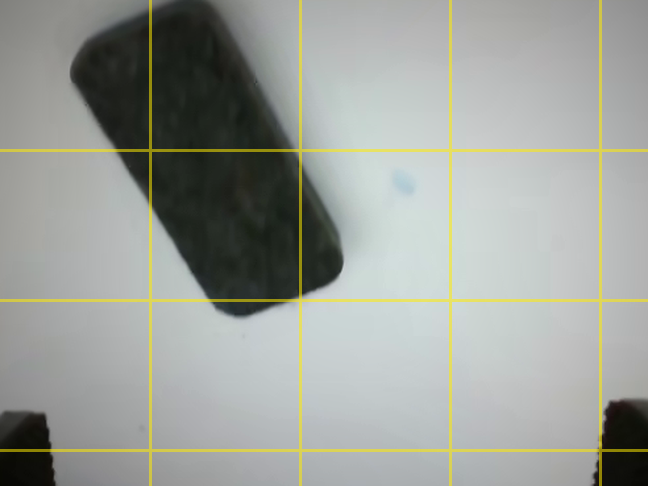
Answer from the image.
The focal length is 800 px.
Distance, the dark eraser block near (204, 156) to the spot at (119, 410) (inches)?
5.0 inches

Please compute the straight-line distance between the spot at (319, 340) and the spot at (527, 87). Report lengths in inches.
5.0 inches

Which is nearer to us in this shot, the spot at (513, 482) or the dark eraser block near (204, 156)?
the dark eraser block near (204, 156)

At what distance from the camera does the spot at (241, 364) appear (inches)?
12.9 inches

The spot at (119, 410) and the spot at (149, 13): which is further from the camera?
the spot at (119, 410)

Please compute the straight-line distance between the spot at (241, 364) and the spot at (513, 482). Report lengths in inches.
5.4 inches

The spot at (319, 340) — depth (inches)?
12.8 inches

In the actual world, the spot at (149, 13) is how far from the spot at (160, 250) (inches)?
3.5 inches

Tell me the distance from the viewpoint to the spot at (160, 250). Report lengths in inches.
11.9 inches

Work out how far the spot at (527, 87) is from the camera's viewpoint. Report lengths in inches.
11.3 inches

